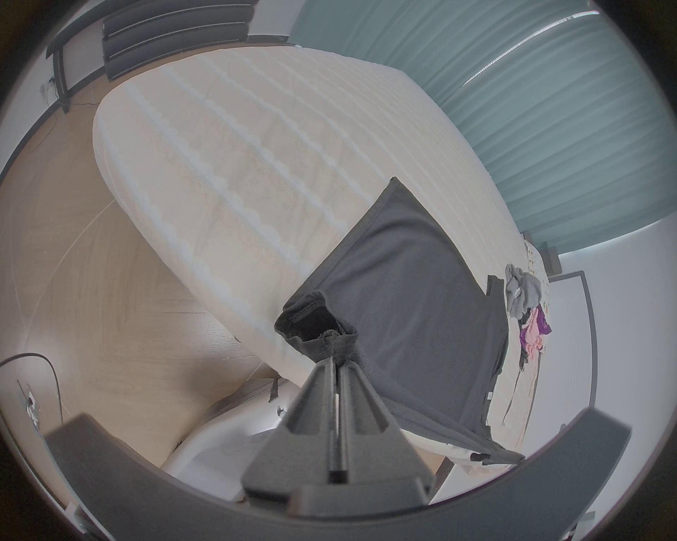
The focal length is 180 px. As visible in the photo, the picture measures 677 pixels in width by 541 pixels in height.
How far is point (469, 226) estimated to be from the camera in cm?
44.1

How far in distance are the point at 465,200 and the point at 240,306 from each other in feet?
2.115

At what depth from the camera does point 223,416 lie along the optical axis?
27.6 centimetres

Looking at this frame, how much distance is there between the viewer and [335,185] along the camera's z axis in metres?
0.250

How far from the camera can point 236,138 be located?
19.2cm

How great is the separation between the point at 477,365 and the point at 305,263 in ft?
1.464

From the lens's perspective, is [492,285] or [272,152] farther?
[492,285]

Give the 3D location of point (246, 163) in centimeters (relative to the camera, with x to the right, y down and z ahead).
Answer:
(-11.2, -13.3, 19.4)

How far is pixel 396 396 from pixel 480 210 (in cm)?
67.9

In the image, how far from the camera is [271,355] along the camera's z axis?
0.185m

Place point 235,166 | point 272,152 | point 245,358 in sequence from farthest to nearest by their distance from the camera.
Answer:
point 245,358, point 272,152, point 235,166

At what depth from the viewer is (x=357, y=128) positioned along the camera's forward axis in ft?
1.018

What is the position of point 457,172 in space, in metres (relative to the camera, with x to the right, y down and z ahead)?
(0.420, -0.341, 0.523)

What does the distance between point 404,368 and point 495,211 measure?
3.017 ft

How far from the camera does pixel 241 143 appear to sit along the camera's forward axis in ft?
0.636

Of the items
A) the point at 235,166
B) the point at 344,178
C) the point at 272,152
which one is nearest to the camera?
the point at 235,166

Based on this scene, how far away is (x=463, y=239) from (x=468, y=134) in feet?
4.507

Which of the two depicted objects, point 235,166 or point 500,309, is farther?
point 500,309

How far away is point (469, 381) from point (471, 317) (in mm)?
144

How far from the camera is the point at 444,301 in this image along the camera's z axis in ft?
1.000

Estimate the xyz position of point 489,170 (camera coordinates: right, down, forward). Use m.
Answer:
(1.256, -0.820, 1.115)

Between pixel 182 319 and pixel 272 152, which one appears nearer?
pixel 272 152

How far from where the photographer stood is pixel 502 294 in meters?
0.464
